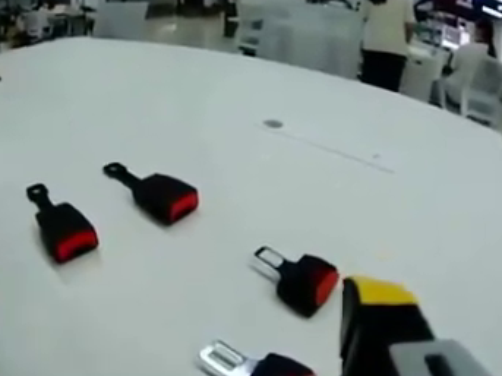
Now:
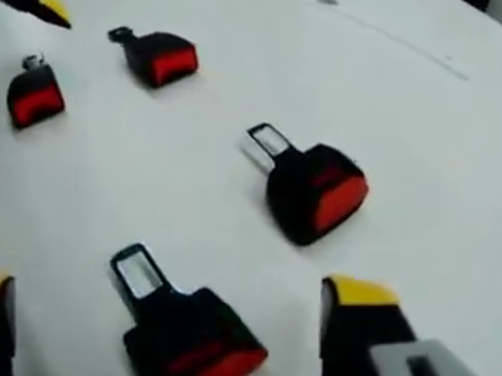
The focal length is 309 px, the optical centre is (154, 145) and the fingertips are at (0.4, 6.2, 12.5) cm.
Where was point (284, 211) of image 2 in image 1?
[293, 299]
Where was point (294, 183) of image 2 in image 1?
[298, 282]
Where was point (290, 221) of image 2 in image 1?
[298, 304]
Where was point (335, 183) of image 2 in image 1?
[322, 276]
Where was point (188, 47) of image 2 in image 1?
[191, 191]
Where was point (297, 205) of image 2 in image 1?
[302, 294]
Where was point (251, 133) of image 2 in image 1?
[256, 255]
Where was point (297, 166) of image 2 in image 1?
[295, 271]
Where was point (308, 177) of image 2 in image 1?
[305, 277]
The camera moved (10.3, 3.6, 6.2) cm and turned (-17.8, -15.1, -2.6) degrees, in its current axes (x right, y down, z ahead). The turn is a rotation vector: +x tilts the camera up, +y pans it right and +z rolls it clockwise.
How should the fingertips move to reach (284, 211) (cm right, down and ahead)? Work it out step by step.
In image 1: (293, 299)
Lens distortion: too large to triangulate
Depth by eye ≈ 15.5 cm
Right of the camera ≈ 7.1 cm
Down from the camera ≈ 3.6 cm
Offset = (right, down, depth) - fingertips = (7.1, 3.6, 15.5) - (0.4, 6.2, 12.5) = (6.7, -2.6, 3.0) cm
Is that point where the fingertips would close? no
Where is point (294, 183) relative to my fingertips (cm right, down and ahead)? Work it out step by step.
In image 1: (298, 282)
Lens distortion: too large to triangulate
Depth by eye ≈ 15.0 cm
Right of the camera ≈ 7.4 cm
Down from the camera ≈ 2.0 cm
Offset = (right, down, depth) - fingertips = (7.4, 2.0, 15.0) - (0.4, 6.2, 12.5) = (7.0, -4.2, 2.5) cm
Is that point where the fingertips would close? no
